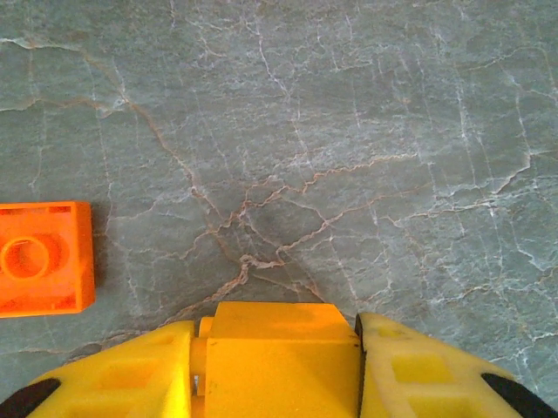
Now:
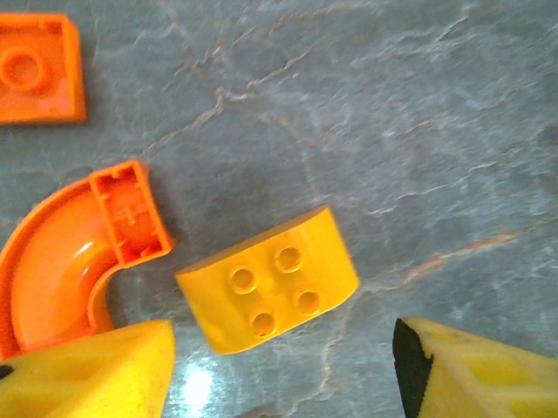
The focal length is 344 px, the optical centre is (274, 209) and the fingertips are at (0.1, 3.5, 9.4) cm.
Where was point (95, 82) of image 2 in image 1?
[107, 252]
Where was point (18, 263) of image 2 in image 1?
out of view
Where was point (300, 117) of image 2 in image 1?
[334, 286]
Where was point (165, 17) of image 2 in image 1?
[185, 179]
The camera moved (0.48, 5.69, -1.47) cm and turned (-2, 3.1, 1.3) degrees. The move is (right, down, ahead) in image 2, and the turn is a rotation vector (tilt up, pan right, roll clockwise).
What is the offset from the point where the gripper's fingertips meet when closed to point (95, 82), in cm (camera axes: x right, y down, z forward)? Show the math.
Match in image 1: (107, 252)
Lens distortion: small
Corrected for the turn = (107, 252) rotated by (2, -3.1, -1.3) degrees = (85, 245)
Parallax in y = 245 - 82 = 163 px
Pixels from centre = 245 - 209 = 36 px
Depth = (focal length · move down - pixels from centre · move ahead) / parallax = (344 · 5.69 - 36 · (-1.47)) / 163 = (1957.36 - (-52.92)) / 163 = 2010.28 / 163 = 12.3 cm
Right of the camera = (x - centre x) · depth / focal length = (95 - 274) · 12.3 / 344 = -6.4 cm
Down from the camera = (y - centre y) · depth / focal length = (82 - 209) · 12.3 / 344 = -4.5 cm
Offset = (right, down, depth) - fingertips = (-6.4, -4.5, 12.3) - (0.1, 3.5, 9.4) = (-6.5, -8.0, 2.9) cm
Would closing now pinch that exact spot? no
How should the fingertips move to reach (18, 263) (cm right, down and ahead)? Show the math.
Match in image 1: out of view, so can't triangulate
Estimated depth ≈ 11.1 cm
Right of the camera ≈ -8.4 cm
Down from the camera ≈ 1.8 cm
Offset = (right, down, depth) - fingertips = (-8.4, 1.8, 11.1) - (0.1, 3.5, 9.4) = (-8.5, -1.7, 1.7) cm
Would closing now pinch that exact spot? no
